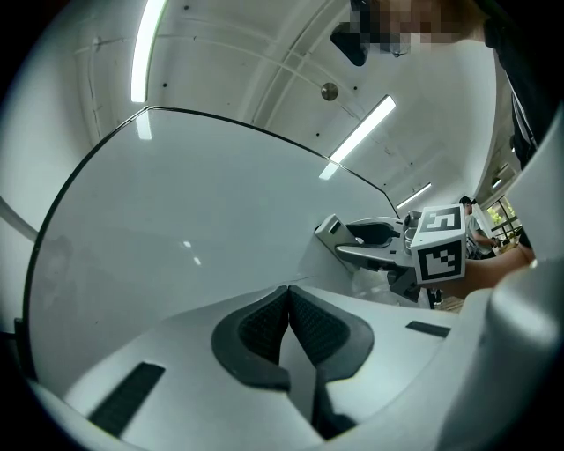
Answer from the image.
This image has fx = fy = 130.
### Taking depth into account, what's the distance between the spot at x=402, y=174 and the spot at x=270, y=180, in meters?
4.889 meters.

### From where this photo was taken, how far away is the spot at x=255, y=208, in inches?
8.8 inches.

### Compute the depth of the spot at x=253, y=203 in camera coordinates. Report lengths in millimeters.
226 millimeters.

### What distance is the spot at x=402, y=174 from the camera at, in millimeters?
3169 millimeters.

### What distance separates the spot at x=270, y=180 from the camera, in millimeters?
279 millimeters.

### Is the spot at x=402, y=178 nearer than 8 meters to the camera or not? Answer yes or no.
Yes.

